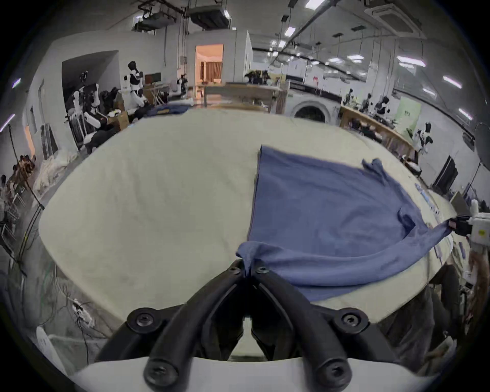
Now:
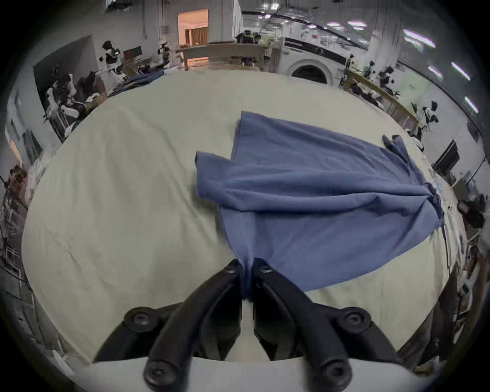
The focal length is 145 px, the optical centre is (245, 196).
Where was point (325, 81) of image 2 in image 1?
[323, 119]
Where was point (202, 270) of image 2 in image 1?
[246, 218]
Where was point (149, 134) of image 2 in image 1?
[201, 152]
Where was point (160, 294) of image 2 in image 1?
[220, 231]
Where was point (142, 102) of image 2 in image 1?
[184, 129]
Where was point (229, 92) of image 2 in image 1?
[251, 131]
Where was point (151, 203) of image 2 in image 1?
[213, 188]
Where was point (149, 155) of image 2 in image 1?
[205, 164]
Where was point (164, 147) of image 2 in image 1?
[215, 161]
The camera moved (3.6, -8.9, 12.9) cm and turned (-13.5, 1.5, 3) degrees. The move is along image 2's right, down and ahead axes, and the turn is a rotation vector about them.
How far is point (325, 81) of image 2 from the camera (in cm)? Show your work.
Match in image 1: (323, 119)
Lens distortion: too large to triangulate
Depth by eye ≈ 90.2 cm
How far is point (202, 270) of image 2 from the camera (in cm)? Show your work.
Match in image 1: (246, 218)
Lens distortion: too large to triangulate
Depth by eye ≈ 12.0 cm
